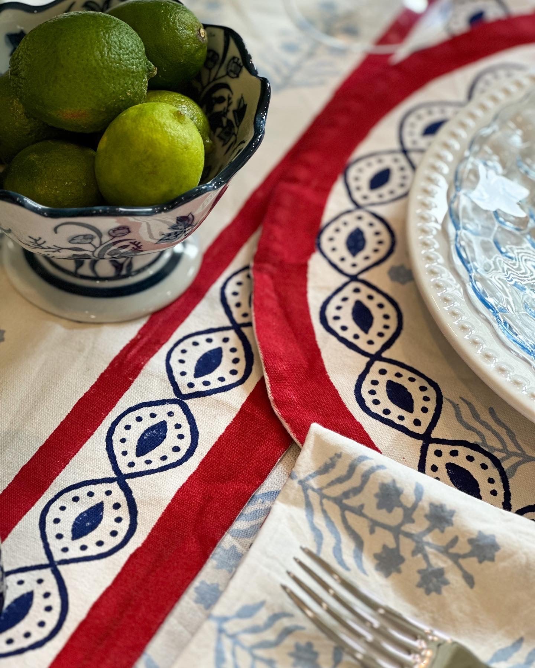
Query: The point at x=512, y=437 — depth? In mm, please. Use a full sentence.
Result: The distance between the lens and the point at x=512, y=437 is 433 millimeters.
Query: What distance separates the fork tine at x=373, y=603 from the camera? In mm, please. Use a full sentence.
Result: The estimated depth of the fork tine at x=373, y=603 from the camera is 360 millimeters.
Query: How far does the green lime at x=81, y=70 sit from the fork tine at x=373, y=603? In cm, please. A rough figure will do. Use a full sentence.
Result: Between the fork tine at x=373, y=603 and the green lime at x=81, y=70, the distance is 24 centimeters.
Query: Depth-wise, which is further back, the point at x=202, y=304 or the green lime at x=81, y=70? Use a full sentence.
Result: Between the point at x=202, y=304 and the green lime at x=81, y=70, the more distant from the lens is the point at x=202, y=304.
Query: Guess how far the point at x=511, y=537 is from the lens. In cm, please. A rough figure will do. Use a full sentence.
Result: The range from the camera to the point at x=511, y=537 is 38 centimeters.
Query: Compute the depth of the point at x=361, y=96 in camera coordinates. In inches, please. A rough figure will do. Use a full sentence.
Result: The range from the camera to the point at x=361, y=96 is 23 inches.
